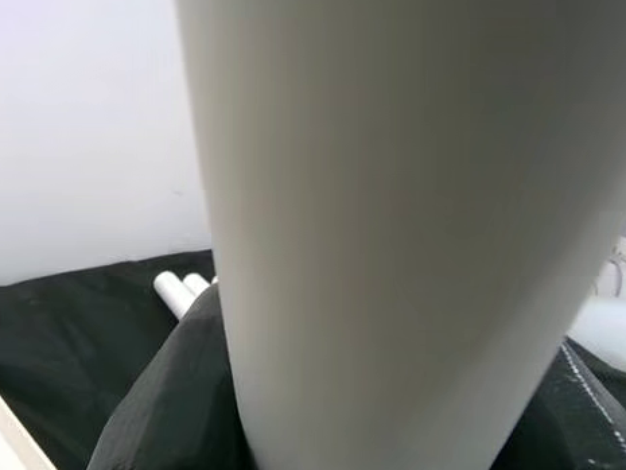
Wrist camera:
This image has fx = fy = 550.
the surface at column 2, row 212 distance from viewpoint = 522 mm
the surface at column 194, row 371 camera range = 64 mm
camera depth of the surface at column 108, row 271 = 630 mm
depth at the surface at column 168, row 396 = 62 mm
